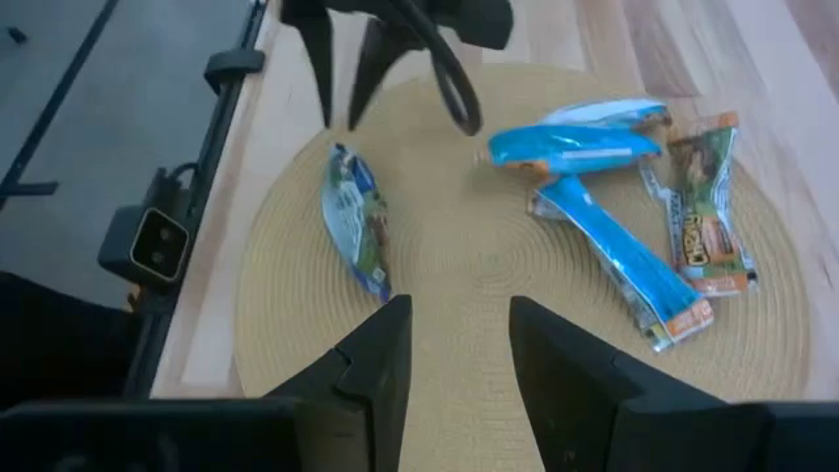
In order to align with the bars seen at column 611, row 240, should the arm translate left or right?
Looks like right.
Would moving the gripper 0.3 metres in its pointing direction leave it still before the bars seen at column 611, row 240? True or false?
false
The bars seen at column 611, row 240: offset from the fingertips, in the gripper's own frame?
The gripper should go 0.108 metres right, 0.039 metres down and 0.155 metres forward.
